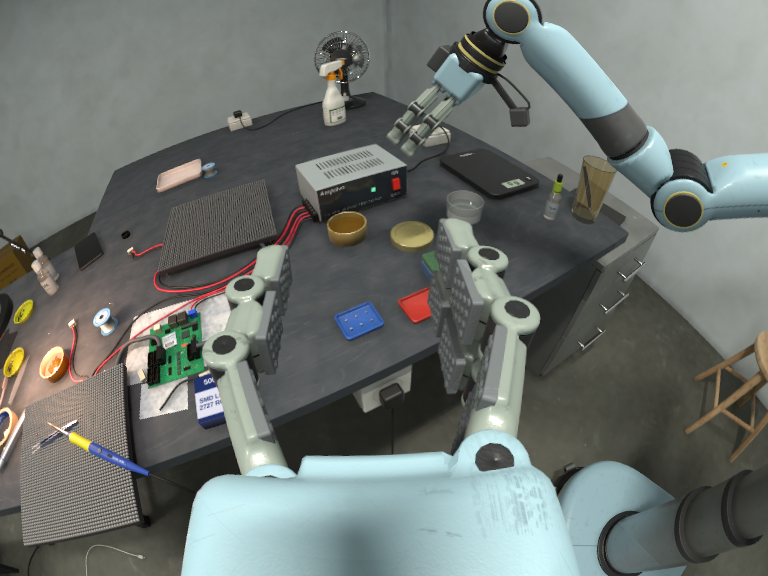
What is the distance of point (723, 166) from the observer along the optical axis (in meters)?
0.270

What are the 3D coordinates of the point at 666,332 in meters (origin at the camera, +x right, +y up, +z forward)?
(1.408, -0.222, 1.317)

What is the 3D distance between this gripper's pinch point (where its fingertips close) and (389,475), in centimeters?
9.9

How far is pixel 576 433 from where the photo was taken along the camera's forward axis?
1.049m

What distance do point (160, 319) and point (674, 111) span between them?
199.1cm

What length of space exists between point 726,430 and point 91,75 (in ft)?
15.101

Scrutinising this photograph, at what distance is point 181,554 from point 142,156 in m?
3.001

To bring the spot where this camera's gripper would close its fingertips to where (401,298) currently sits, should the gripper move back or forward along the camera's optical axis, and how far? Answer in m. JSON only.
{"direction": "forward", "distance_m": 0.375}

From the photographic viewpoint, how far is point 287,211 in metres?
0.717

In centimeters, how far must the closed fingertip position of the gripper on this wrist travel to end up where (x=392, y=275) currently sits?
42.2

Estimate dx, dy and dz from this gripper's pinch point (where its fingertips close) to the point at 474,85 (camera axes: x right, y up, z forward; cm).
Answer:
(12.0, 24.0, 21.8)

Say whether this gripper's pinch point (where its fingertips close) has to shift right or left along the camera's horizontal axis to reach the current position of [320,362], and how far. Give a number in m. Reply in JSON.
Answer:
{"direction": "left", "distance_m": 0.076}

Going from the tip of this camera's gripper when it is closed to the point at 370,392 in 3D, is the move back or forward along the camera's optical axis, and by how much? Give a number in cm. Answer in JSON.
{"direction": "forward", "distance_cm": 33.5}

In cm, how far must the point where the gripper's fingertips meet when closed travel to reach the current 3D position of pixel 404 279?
41.6

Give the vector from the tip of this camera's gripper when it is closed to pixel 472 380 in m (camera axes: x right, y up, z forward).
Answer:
(0.038, -0.037, -0.036)

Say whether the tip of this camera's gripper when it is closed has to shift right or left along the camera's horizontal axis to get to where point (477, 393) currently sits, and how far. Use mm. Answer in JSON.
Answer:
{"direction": "right", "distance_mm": 32}

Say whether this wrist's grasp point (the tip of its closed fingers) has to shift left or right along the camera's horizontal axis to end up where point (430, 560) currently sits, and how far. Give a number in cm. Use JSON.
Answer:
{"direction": "right", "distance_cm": 1.6}

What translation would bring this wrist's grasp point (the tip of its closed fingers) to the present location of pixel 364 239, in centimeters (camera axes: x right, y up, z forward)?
(-2.7, 8.2, 48.7)

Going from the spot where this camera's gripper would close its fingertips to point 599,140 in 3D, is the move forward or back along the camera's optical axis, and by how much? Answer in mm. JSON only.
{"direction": "forward", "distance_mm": 204}

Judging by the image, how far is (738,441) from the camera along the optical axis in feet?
2.801
